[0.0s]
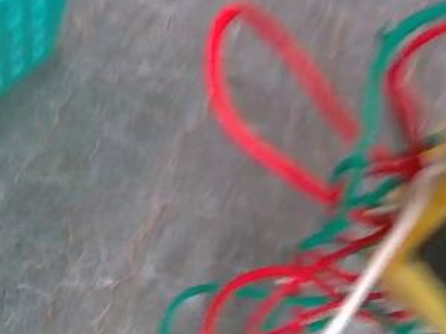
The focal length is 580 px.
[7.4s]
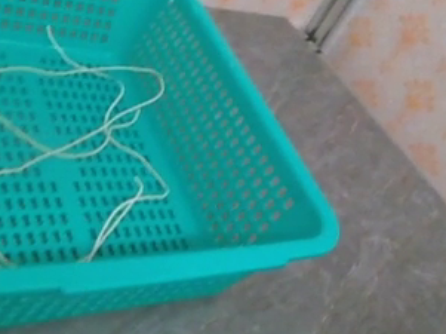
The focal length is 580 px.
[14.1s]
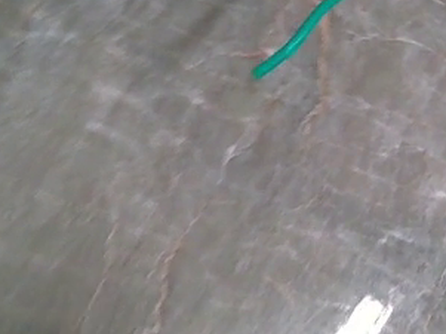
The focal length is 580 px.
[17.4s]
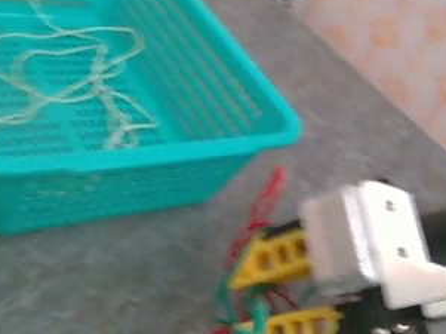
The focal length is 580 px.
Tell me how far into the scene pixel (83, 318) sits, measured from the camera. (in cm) 38.6 cm
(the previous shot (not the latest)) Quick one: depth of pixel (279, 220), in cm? 19.3 cm
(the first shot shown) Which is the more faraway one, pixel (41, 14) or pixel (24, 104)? pixel (24, 104)
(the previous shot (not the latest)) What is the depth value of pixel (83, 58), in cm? 18.9 cm
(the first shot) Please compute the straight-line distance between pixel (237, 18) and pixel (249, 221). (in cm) 10.1 cm
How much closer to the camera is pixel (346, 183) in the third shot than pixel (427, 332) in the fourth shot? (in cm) 6.0 cm
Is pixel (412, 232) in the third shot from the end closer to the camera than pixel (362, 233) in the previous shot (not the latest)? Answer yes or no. no
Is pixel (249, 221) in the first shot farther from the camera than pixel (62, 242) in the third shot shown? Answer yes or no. yes
